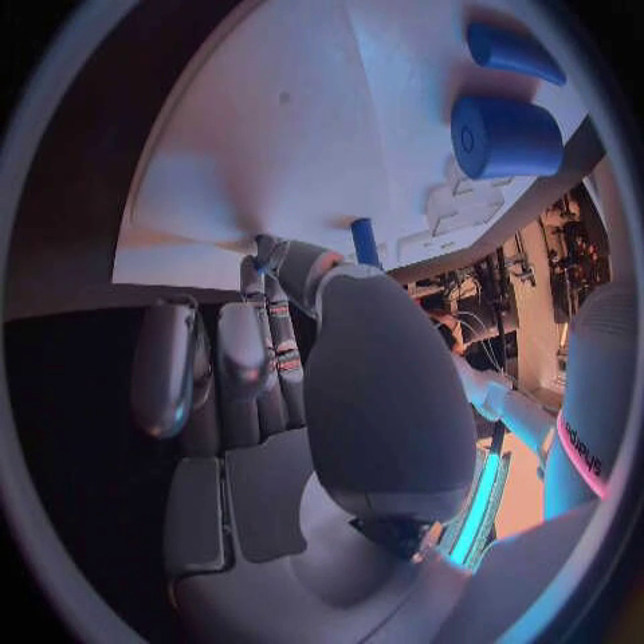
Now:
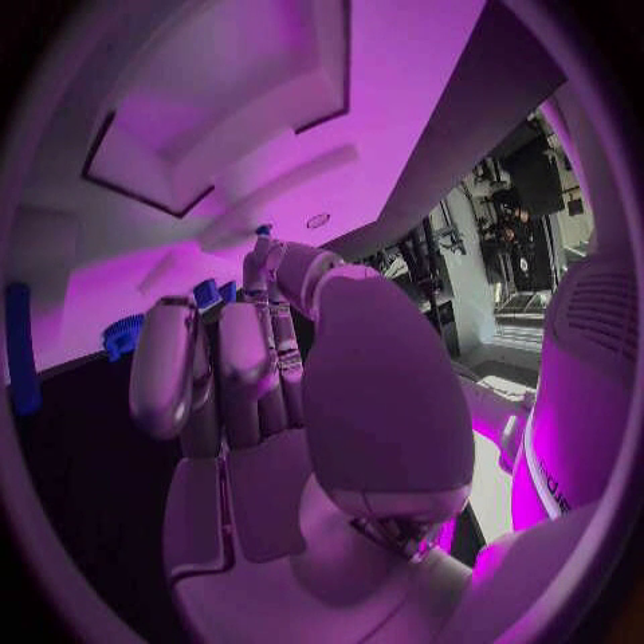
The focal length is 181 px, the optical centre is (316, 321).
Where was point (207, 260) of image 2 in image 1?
[392, 251]
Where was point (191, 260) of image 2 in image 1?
[388, 249]
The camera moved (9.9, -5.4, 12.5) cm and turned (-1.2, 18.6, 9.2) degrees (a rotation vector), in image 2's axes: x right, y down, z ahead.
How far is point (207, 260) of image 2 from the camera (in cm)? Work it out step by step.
In image 1: (392, 251)
Lens distortion: too large to triangulate
Depth by eye: about 12.5 cm
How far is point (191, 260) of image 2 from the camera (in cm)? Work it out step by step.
In image 1: (388, 249)
Lens distortion: too large to triangulate
Depth by eye: about 11.2 cm
